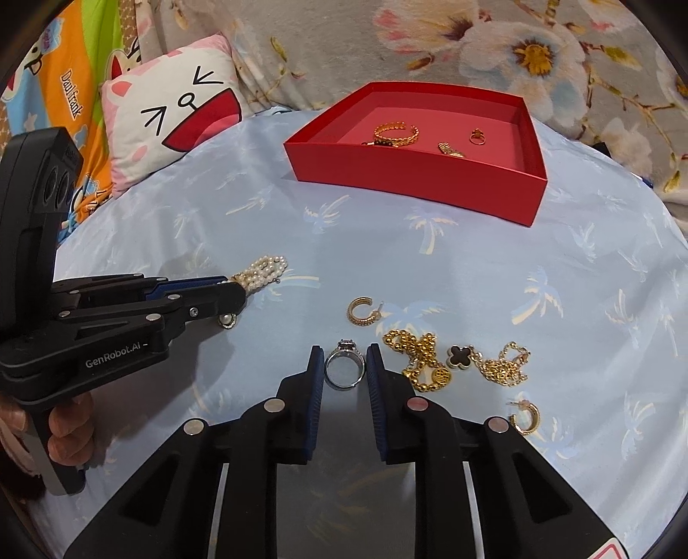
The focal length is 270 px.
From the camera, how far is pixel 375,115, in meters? 0.348m
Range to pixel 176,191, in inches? 12.4in
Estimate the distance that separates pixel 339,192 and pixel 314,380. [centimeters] 19.5cm
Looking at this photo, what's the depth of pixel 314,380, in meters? 0.091m
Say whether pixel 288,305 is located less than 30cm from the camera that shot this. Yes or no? Yes
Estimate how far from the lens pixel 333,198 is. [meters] 0.236m
